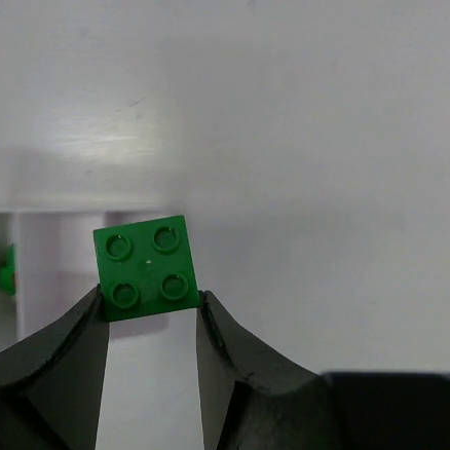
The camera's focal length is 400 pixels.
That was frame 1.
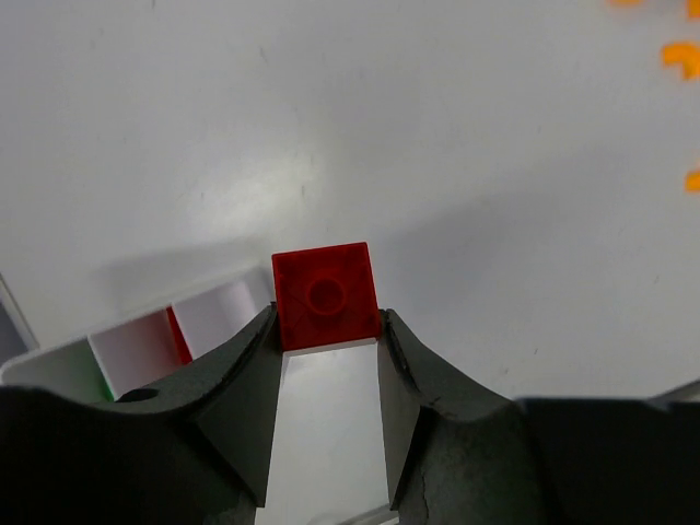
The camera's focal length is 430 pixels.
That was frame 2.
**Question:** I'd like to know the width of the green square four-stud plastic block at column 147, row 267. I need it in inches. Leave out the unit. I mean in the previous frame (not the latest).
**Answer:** 1.2

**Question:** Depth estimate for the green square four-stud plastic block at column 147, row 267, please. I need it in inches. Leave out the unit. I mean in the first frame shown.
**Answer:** 5.2

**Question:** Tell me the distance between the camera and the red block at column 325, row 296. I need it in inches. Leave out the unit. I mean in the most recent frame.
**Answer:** 5.4

